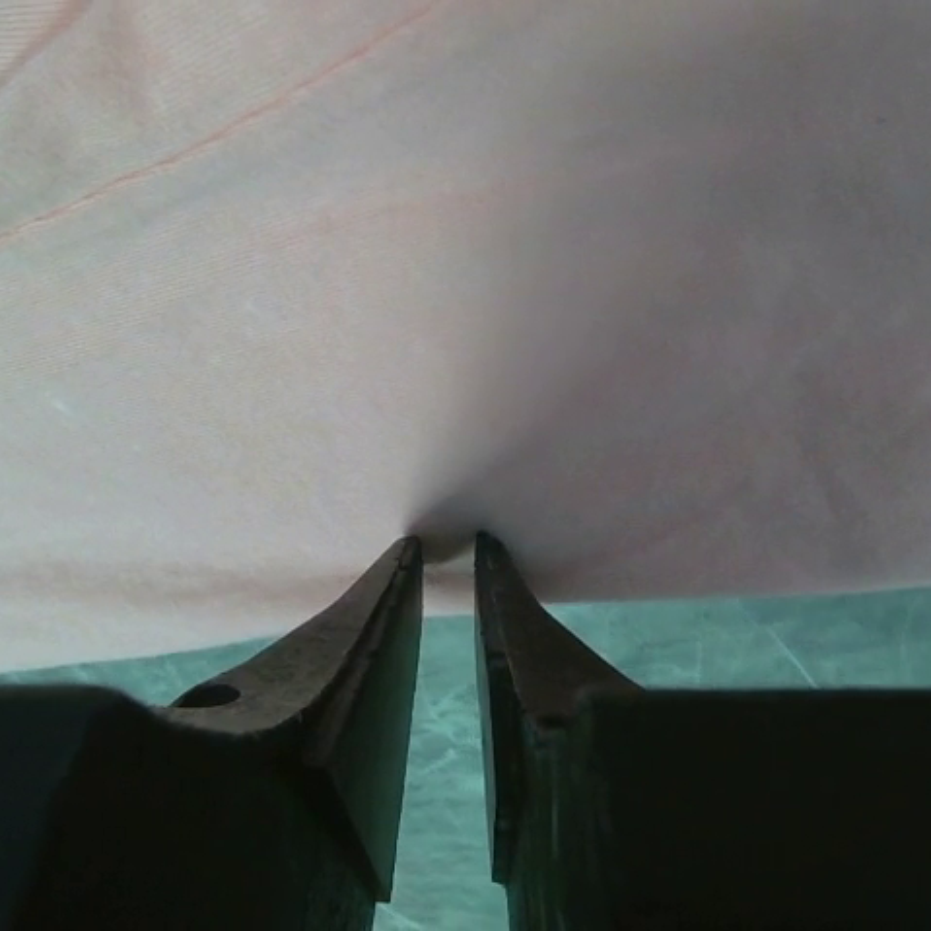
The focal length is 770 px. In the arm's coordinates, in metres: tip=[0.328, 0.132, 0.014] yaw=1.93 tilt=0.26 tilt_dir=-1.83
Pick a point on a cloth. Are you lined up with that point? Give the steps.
Cloth: at (681, 296)
Spot straight below the gripper: (448, 552)
Gap right in the picture ≈ 0.035 m
Gap up in the picture ≈ 0.059 m
Picture right, in the arm's axes = (cos(yaw), sin(yaw)) = (cos(1.93), sin(1.93)) = (-0.352, 0.936)
Picture up, in the arm's axes = (-sin(yaw), cos(yaw)) = (-0.936, -0.352)
Move = gap right × picture right + gap up × picture up = 0.035 × (-0.352, 0.936) + 0.059 × (-0.936, -0.352) = (-0.068, 0.012) m
Target = tip + move = (0.328, 0.132) + (-0.068, 0.012) = (0.260, 0.144) m
Length of the move = √((-0.068)² + 0.012²) = 0.069 m
Lined up (within 0.02 m)? 0.069 ≥ 0.02, so no
